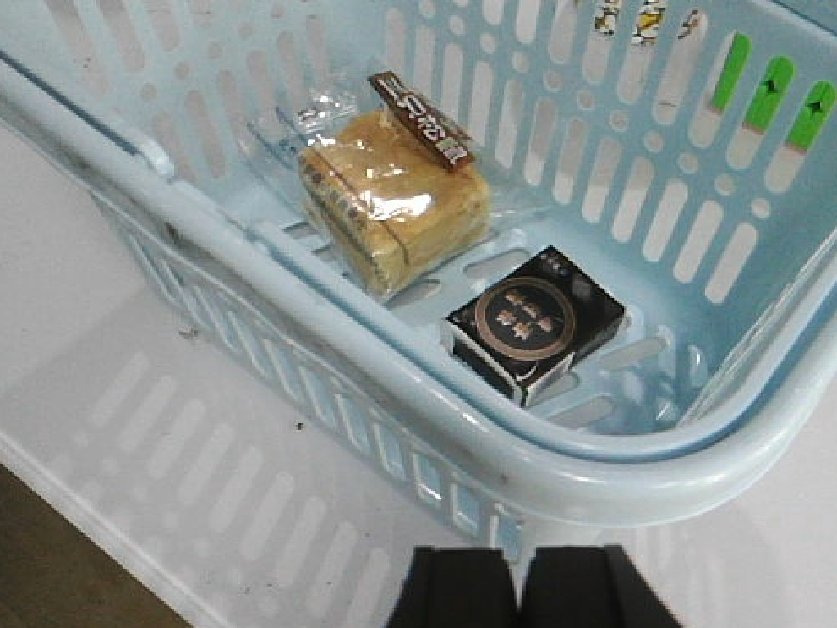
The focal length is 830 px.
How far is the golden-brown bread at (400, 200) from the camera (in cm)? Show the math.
Actual size ≈ 8.1 cm
Edges: (352, 122), (437, 260)
Apparent size = √((437 - 352)² + (260 - 122)²) = 162 px
Distance from the camera = focal length · actual size / apparent size = 830 · 8.1 / 162 = 41.5 cm
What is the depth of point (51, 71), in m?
0.241
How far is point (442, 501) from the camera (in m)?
0.345
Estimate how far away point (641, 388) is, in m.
0.414
